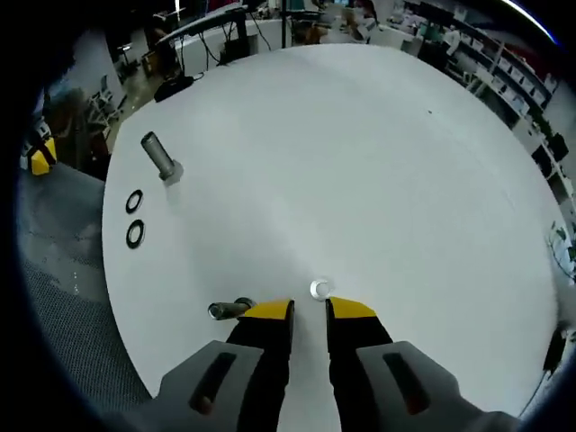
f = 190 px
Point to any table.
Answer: (379, 162)
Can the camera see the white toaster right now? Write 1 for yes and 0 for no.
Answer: 0
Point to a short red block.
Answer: This image doesn't seem to have a short red block in it.
